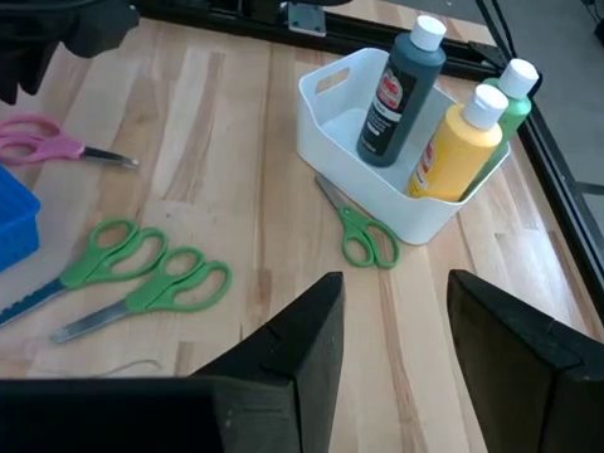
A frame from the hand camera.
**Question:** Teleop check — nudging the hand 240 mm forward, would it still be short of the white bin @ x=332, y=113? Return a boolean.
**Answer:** true

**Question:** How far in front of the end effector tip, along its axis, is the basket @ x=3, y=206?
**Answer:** 199 mm

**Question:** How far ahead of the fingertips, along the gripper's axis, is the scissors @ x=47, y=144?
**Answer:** 270 mm

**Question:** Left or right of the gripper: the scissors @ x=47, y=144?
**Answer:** left

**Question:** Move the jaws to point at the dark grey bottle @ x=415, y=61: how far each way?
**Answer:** 34 mm to the right, 66 mm up

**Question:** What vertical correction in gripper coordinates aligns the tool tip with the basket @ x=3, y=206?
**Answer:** 39 mm down

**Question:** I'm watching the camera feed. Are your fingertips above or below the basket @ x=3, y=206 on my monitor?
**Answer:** below

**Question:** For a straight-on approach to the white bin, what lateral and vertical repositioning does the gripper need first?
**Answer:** 47 mm to the left, 11 mm up

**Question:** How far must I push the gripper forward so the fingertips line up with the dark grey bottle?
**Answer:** 289 mm

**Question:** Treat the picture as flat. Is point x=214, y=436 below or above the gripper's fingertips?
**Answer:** below

